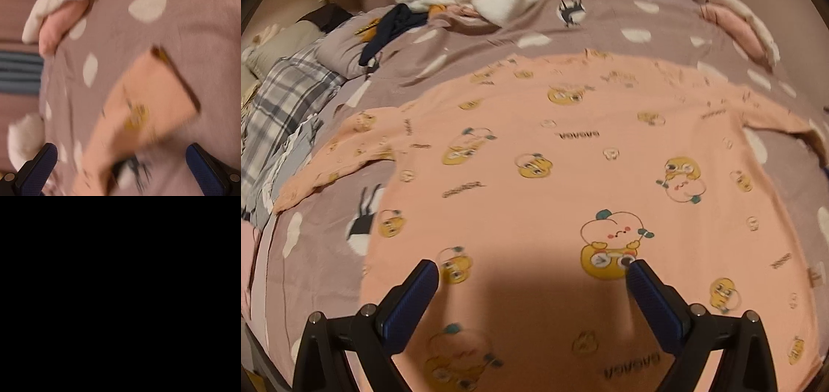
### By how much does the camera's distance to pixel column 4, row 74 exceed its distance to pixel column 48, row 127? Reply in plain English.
Approximately 0.427 metres.

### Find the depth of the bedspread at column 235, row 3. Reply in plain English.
Approximately 0.066 metres.

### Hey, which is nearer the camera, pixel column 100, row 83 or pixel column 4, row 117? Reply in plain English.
pixel column 100, row 83

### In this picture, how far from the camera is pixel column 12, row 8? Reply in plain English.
Somewhere near 0.810 metres.

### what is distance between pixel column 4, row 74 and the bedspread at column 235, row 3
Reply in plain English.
My estimate is 1.371 metres.

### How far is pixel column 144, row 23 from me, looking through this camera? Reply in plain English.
About 0.154 metres.

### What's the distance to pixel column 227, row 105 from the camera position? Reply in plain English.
Estimated at 0.077 metres.

